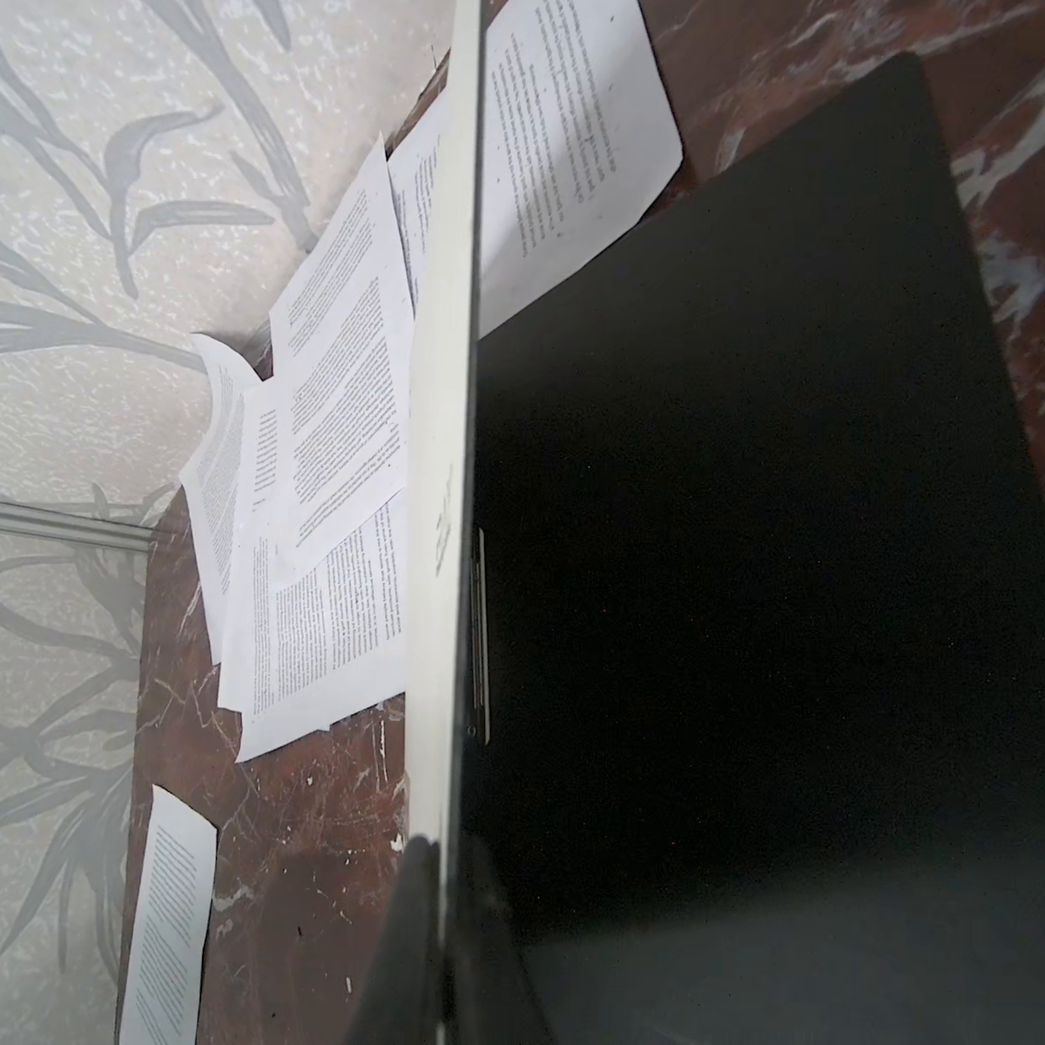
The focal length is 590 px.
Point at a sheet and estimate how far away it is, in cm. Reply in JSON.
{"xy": [212, 473], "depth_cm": 68.9}
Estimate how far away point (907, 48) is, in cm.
18.6
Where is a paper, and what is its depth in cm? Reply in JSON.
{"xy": [178, 873], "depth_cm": 57.1}
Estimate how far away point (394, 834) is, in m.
0.321
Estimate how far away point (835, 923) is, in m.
0.162
